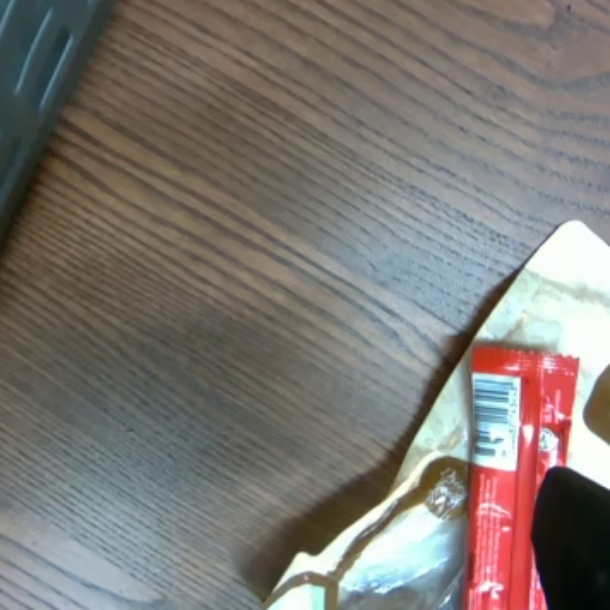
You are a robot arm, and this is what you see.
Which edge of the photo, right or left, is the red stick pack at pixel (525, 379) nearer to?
Right
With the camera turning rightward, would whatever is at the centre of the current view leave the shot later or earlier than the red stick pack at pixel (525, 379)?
Earlier
